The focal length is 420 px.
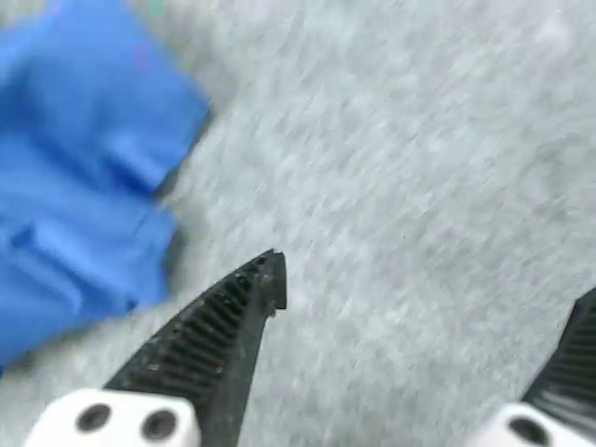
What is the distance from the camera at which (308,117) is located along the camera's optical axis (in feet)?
0.65

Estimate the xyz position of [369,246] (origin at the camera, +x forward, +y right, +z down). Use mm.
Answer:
(213, 39, 15)

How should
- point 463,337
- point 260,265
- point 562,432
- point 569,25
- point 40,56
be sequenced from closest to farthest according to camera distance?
point 562,432
point 260,265
point 40,56
point 569,25
point 463,337

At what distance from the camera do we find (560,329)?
0.24m

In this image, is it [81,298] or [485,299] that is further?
[485,299]

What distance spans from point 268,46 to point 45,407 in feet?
0.69

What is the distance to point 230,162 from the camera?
0.20m

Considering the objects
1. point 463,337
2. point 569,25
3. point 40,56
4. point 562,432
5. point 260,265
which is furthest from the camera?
point 463,337

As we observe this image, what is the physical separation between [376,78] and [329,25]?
32mm

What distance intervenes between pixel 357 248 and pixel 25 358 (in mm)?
173

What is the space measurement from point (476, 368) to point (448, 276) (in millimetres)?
59

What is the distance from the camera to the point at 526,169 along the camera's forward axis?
21.3cm

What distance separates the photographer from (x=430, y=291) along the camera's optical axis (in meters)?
0.22

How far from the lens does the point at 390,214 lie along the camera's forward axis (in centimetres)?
21.1

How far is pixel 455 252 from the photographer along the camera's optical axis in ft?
0.72

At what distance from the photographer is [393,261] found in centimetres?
21.6

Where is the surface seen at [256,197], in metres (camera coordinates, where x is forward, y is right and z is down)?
(0.203, -0.017, -0.009)

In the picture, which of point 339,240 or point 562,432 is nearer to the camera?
point 562,432

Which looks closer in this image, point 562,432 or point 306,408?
point 562,432

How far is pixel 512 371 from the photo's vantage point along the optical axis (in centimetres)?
23.9

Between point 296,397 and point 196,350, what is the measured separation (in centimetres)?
15.2

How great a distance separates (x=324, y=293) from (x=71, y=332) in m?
0.13

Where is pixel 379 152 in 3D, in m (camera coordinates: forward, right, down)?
(0.204, 0.042, -0.031)
